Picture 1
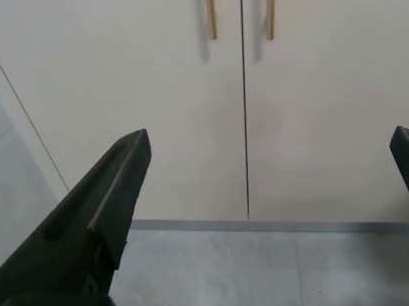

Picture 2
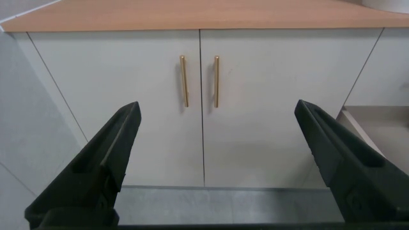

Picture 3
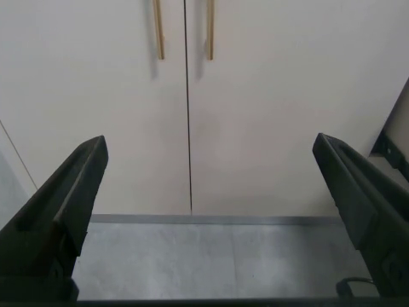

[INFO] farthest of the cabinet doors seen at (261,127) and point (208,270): Point (208,270).
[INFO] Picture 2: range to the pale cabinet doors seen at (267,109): 24.5 inches.
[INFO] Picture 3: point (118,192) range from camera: 28.7 inches.
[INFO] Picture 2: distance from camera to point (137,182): 35.3 inches.
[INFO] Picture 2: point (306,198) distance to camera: 38.7 inches.
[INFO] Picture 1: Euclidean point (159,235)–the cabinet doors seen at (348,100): 24.6 inches.
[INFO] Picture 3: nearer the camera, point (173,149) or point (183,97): Point (183,97).
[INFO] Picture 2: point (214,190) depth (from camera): 40.1 inches.
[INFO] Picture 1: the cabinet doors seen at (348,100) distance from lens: 21.4 inches.
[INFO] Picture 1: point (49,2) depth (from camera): 19.8 inches.
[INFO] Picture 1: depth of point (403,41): 18.2 inches.
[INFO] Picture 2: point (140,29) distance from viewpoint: 18.4 inches.
